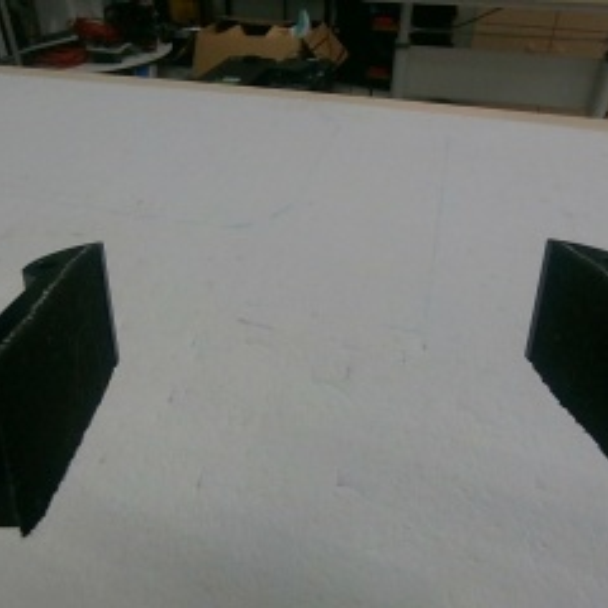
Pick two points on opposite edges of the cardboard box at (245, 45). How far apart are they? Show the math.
True span ≈ 66.9 cm
Edges: (196, 51), (334, 37)
Span in the image = √((334 − 196)² + (51 − 37)²) = 139 px
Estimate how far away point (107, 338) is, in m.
0.108
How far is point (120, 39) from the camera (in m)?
2.826
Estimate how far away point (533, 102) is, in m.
1.608
